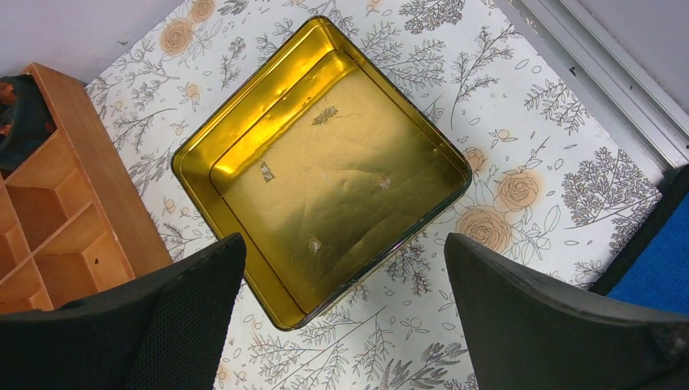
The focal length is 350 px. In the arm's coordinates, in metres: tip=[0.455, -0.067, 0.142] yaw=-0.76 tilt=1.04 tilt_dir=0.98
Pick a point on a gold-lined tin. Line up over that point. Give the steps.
Gold-lined tin: at (319, 170)
Going straight down, the gripper lands at: (381, 245)
Offset right in the image ≈ -0.061 m
Offset up in the image ≈ 0.063 m
Image right, in the arm's axes = (cos(yaw), sin(yaw)) = (cos(-0.76), sin(-0.76)) = (0.725, -0.689)
Image up, in the arm's axes = (-sin(yaw), cos(yaw)) = (0.689, 0.725)
Move = offset right × image right + offset up × image up = -0.061 × (0.725, -0.689) + 0.063 × (0.689, 0.725) = (-0.001, 0.088) m
New position = tip + move = (0.455, -0.067) + (-0.001, 0.088) = (0.454, 0.021) m
Distance to move = √((-0.001)² + 0.088²) = 0.088 m
Lined up already (within 0.02 m)? 0.088 ≥ 0.02, so no
